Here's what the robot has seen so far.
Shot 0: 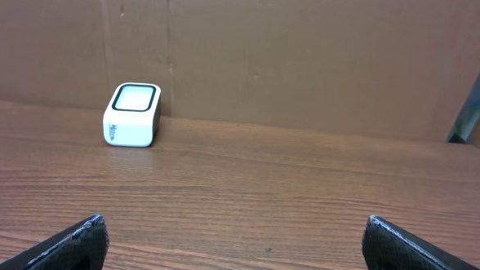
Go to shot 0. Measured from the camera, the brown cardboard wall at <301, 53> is fifty-seven centimetres away.
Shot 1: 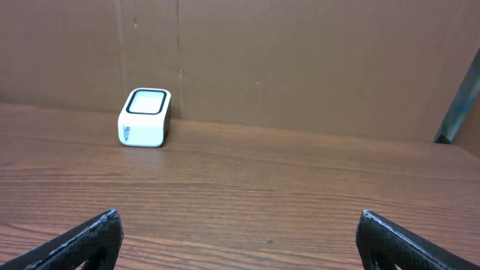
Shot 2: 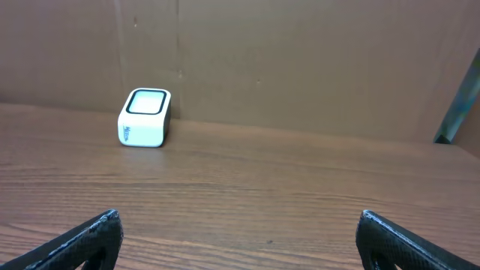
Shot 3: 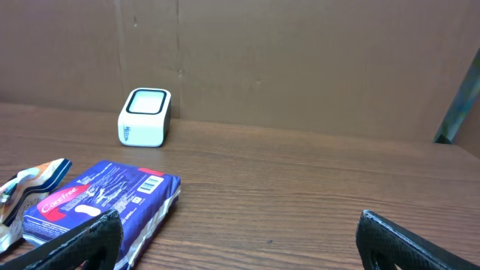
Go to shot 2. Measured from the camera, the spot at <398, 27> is fifty-three centimetres away.
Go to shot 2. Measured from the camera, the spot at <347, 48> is fifty-five centimetres away.
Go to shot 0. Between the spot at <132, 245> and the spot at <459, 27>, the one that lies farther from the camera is the spot at <459, 27>.
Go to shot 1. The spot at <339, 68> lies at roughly fifty-seven centimetres from the camera.
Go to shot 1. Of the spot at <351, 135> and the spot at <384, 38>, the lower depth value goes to the spot at <384, 38>.
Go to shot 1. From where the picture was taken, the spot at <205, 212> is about thirty-five centimetres away.
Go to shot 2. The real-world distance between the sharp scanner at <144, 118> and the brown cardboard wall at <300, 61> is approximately thirty-seven centimetres.
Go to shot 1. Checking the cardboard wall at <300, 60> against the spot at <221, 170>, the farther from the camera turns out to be the cardboard wall at <300, 60>.
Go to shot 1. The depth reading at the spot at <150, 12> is fifty-four centimetres.
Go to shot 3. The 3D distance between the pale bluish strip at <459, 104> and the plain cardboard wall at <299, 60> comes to forty-two centimetres.
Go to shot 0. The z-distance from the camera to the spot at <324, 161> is fifty-two centimetres.
